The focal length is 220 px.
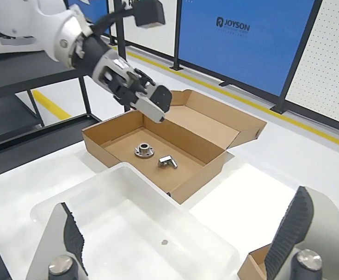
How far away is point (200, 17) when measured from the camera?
225.6cm

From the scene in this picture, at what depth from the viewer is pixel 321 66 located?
1643 millimetres

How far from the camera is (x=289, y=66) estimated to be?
1805 millimetres

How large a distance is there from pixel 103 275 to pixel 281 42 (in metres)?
2.02

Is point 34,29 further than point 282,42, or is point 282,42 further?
point 282,42

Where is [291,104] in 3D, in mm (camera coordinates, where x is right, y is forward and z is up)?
(1045, 1883, 305)

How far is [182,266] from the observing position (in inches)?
14.10

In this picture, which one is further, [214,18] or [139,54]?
[139,54]

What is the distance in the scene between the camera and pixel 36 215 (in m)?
0.37

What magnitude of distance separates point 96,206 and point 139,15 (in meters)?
0.35

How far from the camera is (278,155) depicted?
1.53 m

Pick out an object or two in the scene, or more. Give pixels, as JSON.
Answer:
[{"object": "clear tray", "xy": [140, 269]}]

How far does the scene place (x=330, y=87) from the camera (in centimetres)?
163.7

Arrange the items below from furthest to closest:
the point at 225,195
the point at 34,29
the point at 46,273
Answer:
the point at 225,195 → the point at 34,29 → the point at 46,273

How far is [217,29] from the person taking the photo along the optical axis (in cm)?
216.7

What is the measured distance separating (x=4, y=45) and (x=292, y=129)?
1920mm

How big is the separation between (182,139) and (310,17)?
1.65m

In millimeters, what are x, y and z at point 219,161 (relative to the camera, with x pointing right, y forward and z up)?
(119, 535, -55)
